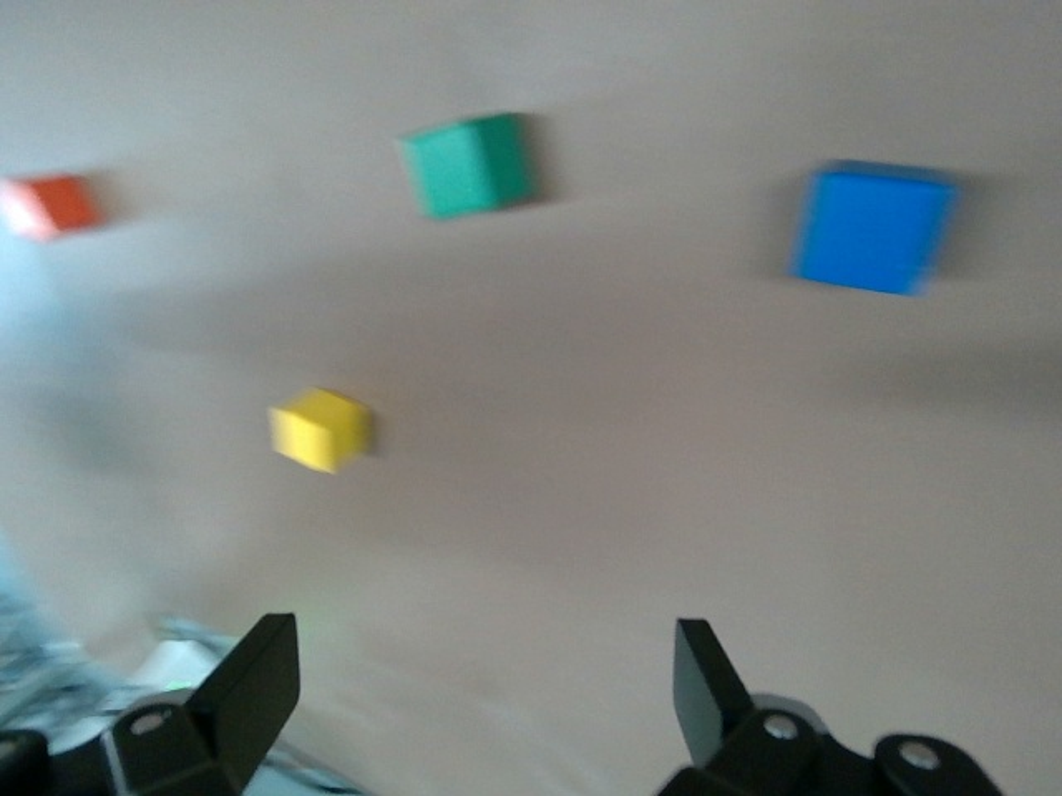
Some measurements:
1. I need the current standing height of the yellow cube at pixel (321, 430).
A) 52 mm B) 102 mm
A) 52 mm
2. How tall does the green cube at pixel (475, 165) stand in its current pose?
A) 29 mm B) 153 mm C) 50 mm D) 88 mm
C) 50 mm
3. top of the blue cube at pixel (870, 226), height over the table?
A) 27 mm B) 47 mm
B) 47 mm
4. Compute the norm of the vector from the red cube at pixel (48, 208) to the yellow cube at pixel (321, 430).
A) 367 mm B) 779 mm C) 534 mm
A) 367 mm
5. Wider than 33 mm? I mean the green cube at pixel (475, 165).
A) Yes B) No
A) Yes
